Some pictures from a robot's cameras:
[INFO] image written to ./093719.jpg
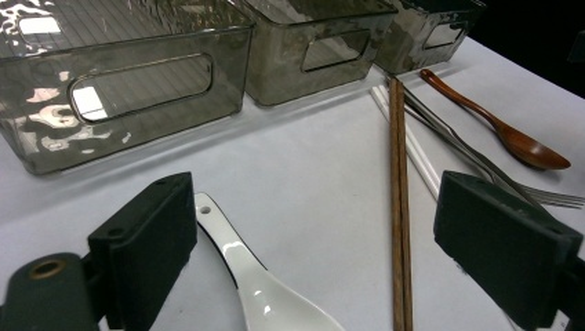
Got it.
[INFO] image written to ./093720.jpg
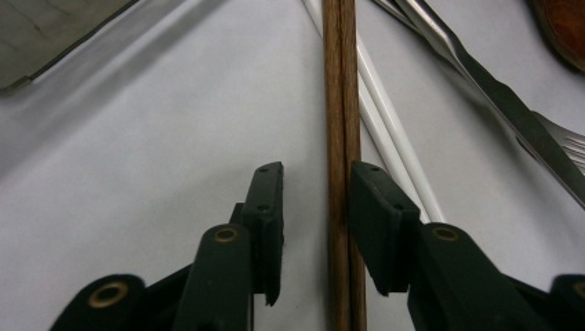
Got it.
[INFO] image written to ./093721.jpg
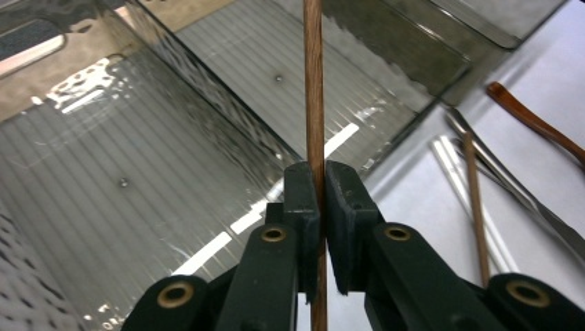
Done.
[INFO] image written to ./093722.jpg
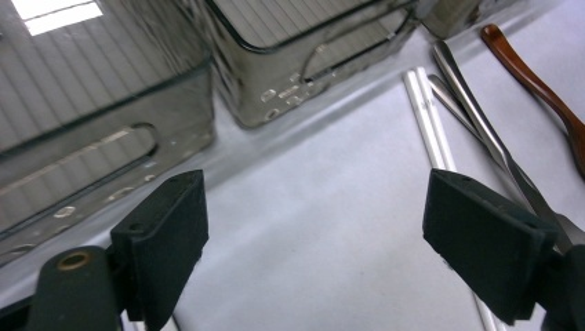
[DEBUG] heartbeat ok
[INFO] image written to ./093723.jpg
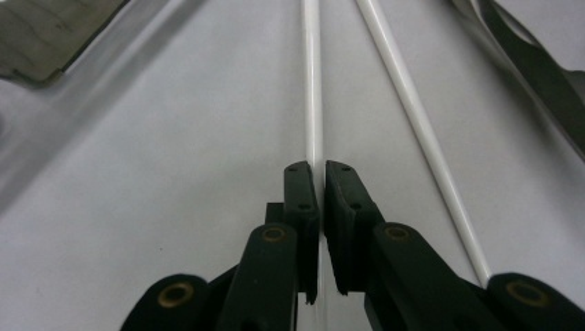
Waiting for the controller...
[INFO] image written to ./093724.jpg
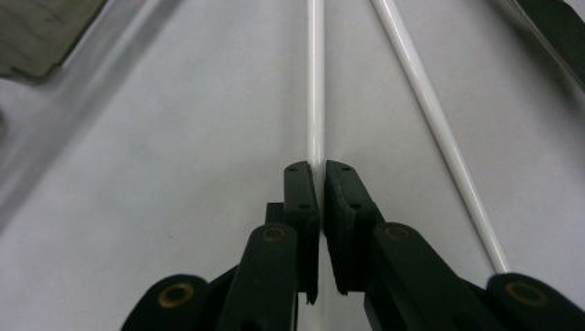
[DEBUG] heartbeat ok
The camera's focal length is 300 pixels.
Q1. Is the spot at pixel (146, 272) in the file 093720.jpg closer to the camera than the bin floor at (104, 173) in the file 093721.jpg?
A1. Yes.

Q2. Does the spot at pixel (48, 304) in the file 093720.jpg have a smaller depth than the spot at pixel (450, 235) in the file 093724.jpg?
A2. Yes.

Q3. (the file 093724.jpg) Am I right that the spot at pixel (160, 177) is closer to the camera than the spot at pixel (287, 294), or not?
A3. No.

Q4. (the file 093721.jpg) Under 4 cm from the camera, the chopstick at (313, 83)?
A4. No.

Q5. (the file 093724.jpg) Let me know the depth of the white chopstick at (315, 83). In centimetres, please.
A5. 12.1 cm.

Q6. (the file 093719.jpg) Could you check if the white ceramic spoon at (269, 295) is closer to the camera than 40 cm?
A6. Yes.

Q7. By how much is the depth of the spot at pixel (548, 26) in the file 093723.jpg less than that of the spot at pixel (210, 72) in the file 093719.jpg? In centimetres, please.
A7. 6.8 cm.

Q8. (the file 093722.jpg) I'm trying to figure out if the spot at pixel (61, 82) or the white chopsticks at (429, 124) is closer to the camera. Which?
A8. The spot at pixel (61, 82).

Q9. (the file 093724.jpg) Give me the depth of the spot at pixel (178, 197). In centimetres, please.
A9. 12.2 cm.

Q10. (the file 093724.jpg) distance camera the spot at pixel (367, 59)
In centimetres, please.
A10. 12.2 cm.

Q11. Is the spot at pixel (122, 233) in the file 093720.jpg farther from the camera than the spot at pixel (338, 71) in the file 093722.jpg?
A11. No.

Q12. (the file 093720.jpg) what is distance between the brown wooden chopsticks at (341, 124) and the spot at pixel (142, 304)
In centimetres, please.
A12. 9.2 cm.

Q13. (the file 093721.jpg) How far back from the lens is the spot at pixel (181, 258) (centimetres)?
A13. 22.0 cm.

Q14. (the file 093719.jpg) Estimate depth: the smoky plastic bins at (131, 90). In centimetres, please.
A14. 17.7 cm.

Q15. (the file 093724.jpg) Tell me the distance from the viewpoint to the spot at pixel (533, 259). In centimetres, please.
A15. 12.4 cm.

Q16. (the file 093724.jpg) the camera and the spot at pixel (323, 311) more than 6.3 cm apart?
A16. Yes.

